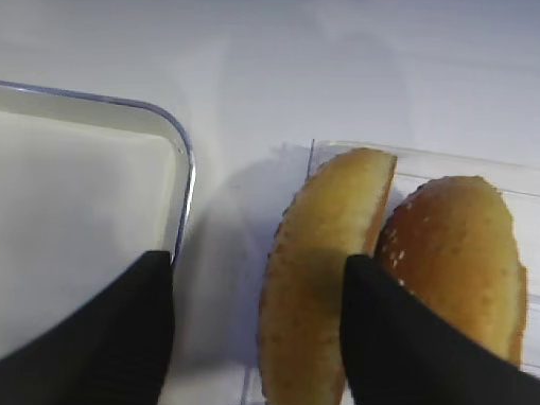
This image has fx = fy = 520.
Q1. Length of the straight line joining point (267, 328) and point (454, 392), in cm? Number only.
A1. 8.1

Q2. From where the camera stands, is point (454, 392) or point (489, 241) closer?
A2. point (454, 392)

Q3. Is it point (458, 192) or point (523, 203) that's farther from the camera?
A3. point (523, 203)

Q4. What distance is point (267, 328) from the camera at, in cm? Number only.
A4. 14.3

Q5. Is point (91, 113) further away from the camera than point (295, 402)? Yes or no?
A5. Yes

